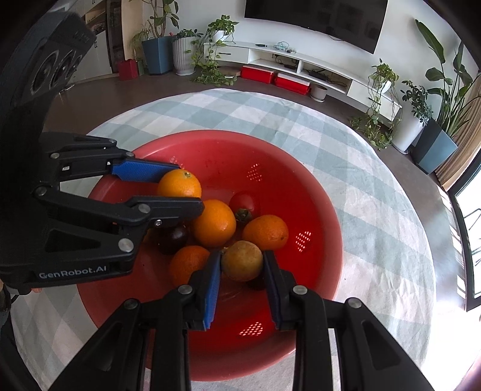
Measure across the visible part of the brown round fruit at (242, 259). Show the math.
Actual span ≈ 2.6 cm
Endpoints: (242, 240), (242, 281)
Apparent span = 281 - 240 = 41 px
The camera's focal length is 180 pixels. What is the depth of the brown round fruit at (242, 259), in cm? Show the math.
Depth = focal length · actual span / apparent span = 180 · 2.6 / 41 = 11.4 cm
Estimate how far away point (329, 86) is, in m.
1.285
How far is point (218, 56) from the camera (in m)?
1.380
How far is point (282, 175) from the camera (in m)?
0.161
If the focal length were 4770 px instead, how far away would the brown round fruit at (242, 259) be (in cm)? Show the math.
Depth = focal length · actual span / apparent span = 4770 · 2.6 / 41 = 302.5 cm
